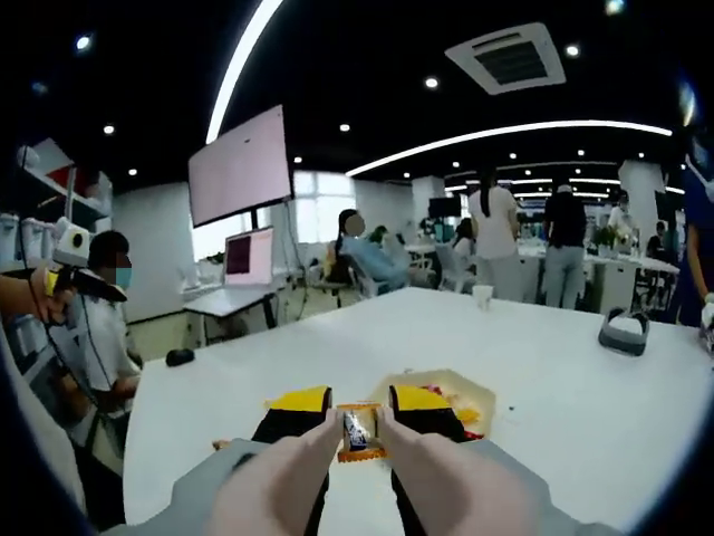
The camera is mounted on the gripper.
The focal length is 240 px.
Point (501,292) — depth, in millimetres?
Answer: Estimated at 1641 millimetres.
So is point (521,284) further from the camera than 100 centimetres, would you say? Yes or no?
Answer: yes
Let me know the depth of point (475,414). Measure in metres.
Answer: That's 0.276 metres.
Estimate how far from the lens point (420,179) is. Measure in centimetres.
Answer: That's 559.7 centimetres.
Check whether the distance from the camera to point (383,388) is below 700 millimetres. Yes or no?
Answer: yes
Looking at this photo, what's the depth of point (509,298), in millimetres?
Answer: 1620 millimetres or so.
